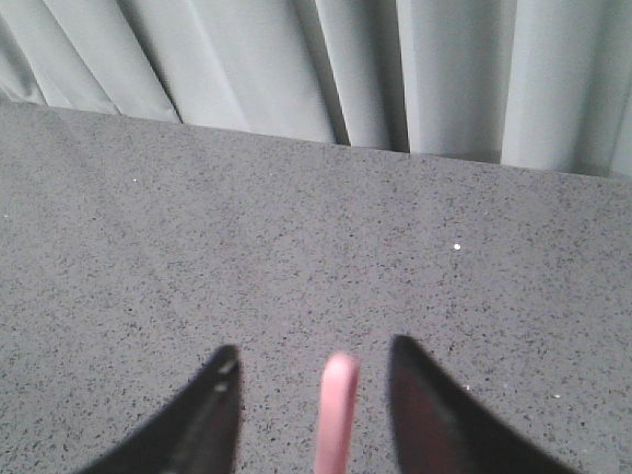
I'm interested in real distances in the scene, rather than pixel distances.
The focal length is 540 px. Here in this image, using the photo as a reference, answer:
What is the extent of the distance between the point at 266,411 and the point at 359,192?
0.209 meters

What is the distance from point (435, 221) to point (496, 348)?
121 millimetres

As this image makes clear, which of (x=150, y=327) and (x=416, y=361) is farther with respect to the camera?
(x=150, y=327)

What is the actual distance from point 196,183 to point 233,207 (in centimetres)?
6.3

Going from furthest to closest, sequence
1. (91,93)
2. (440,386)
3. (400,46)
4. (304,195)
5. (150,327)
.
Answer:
(91,93)
(304,195)
(400,46)
(150,327)
(440,386)

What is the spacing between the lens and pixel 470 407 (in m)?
0.084

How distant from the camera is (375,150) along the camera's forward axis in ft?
1.664

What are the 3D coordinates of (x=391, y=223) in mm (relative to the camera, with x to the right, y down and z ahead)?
(61, -11, 435)

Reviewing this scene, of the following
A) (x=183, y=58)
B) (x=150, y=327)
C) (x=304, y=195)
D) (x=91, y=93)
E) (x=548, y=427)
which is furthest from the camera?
(x=91, y=93)

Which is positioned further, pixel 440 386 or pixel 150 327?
pixel 150 327

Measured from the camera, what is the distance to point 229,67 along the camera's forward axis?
511 millimetres

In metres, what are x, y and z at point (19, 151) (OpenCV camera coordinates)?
(-0.354, -0.102, 0.644)

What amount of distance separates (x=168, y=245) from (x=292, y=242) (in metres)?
0.113

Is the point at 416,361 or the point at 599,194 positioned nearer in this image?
the point at 416,361

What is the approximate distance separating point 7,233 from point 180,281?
0.219 meters

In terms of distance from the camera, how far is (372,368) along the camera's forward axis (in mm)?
348

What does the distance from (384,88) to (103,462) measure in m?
0.465

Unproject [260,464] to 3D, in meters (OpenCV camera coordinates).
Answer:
(-0.032, 0.133, 0.319)

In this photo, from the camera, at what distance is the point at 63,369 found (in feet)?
1.306

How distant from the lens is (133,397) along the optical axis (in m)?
0.368

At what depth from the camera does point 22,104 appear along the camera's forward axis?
734 millimetres

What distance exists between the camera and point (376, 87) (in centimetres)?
48.7

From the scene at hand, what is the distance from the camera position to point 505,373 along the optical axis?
12.90 inches
